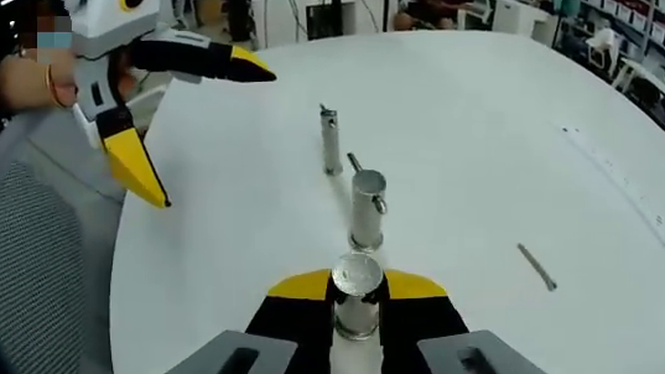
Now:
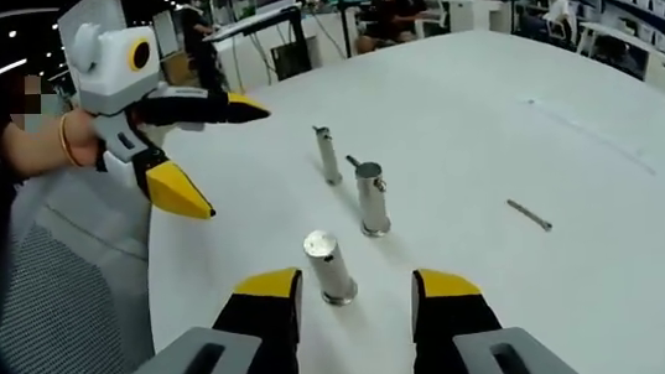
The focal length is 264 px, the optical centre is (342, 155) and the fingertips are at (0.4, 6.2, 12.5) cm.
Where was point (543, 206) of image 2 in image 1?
[551, 259]
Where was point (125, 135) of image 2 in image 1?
[99, 86]
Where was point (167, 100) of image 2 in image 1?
[164, 45]
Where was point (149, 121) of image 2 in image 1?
[140, 66]
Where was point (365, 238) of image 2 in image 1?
[351, 249]
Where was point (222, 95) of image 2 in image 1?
[225, 48]
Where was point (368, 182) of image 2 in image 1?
[366, 198]
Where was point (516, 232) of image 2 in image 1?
[519, 282]
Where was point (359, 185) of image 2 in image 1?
[356, 196]
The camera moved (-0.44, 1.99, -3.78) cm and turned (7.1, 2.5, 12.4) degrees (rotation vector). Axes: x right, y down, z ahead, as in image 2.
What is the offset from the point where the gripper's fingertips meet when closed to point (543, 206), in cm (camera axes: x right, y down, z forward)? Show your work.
Match in image 1: (551, 259)
Lens distortion: too large to triangulate
Depth: about 19.4 cm
Right of the camera: about 19.0 cm
Down from the camera: about 4.8 cm
From the fingertips = (right, down, depth) - fingertips = (19.0, 4.8, 19.4) - (0.4, 6.2, 12.5) = (18.6, -1.4, 6.9) cm
Between the fingers? no
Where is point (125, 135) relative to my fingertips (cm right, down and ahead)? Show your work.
Match in image 1: (99, 86)
Lens distortion: too large to triangulate
Depth: about 13.8 cm
Right of the camera: about -15.3 cm
Down from the camera: about -1.4 cm
From the fingertips = (right, down, depth) - fingertips = (-15.3, -1.4, 13.8) - (0.4, 6.2, 12.5) = (-15.7, -7.6, 1.3) cm
Between the fingers? no
